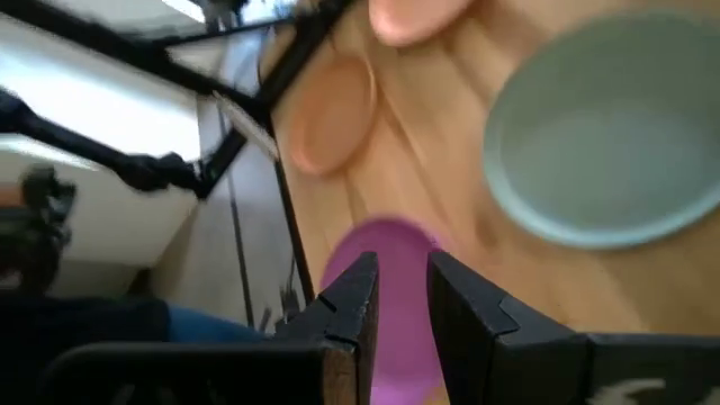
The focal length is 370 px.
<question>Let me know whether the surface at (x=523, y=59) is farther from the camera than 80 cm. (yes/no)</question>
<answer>no</answer>
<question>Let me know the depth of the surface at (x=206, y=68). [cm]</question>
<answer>Estimated at 62.6 cm.</answer>
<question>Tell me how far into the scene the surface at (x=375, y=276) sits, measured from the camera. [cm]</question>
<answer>Approximately 8.5 cm.</answer>
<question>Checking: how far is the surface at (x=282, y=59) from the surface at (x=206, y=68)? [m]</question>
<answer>~0.137 m</answer>
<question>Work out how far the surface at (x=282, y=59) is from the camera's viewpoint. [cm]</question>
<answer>Estimated at 68.2 cm.</answer>
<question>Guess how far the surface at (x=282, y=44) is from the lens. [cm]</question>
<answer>Approximately 69.5 cm.</answer>
